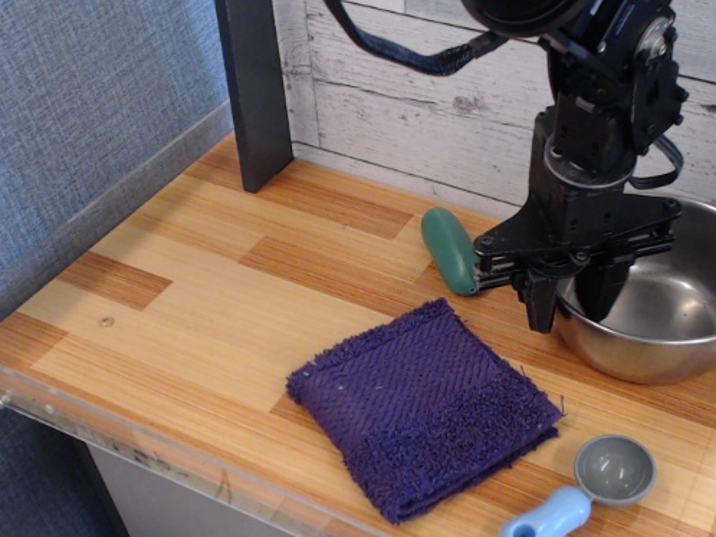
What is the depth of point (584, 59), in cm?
36.7
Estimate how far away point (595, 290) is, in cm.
44.6
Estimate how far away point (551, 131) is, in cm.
38.7
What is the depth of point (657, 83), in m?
0.332
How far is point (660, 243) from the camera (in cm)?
43.2
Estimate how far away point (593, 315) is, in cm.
45.8
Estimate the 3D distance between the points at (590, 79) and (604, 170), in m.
0.037
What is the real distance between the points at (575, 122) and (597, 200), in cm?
4.2
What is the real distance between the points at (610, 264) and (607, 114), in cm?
9.7
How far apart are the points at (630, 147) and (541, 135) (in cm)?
4.9
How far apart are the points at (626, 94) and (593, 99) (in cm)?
1.4
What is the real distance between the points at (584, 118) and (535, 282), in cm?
9.0
